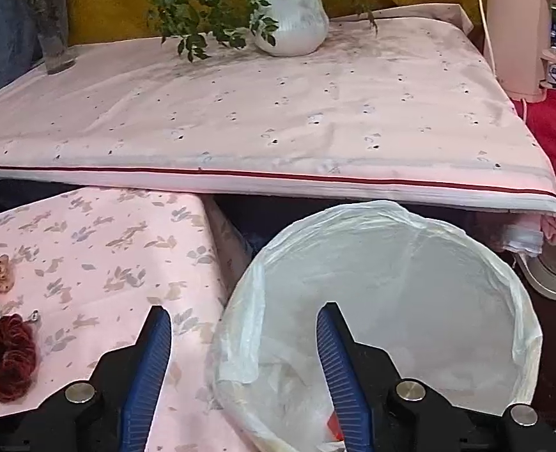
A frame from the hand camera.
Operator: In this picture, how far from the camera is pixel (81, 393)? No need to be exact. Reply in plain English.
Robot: The depth is 7 cm.
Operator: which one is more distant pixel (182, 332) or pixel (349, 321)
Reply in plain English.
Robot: The farther one is pixel (349, 321).
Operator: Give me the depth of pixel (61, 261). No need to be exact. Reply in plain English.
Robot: The depth is 39 cm.
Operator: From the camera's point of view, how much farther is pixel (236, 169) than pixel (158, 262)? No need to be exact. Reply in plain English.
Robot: Around 6 cm, I think.
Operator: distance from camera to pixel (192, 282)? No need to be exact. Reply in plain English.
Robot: It's roughly 35 cm from the lens.
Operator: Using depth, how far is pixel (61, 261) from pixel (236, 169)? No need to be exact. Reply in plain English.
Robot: About 22 cm.
